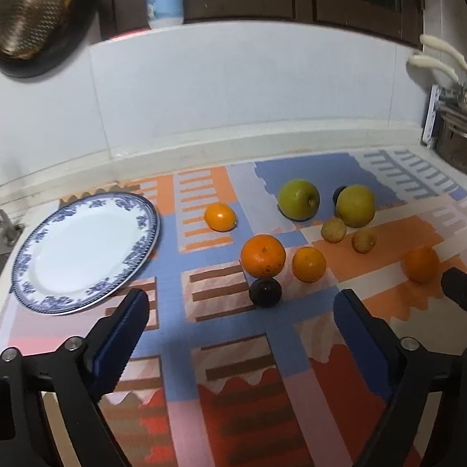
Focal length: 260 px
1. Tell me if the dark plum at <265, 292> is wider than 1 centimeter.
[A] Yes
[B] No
A
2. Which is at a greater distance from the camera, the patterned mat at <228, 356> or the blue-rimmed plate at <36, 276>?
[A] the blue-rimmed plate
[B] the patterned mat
A
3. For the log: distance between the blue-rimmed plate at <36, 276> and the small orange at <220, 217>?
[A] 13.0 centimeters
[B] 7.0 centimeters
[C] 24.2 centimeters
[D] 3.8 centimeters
C
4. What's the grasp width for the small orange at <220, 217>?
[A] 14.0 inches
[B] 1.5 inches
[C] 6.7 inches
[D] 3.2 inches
B
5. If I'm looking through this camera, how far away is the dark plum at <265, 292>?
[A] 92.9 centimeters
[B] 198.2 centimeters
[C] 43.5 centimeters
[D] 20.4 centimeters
D
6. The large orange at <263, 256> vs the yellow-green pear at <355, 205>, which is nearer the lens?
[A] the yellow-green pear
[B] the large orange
B
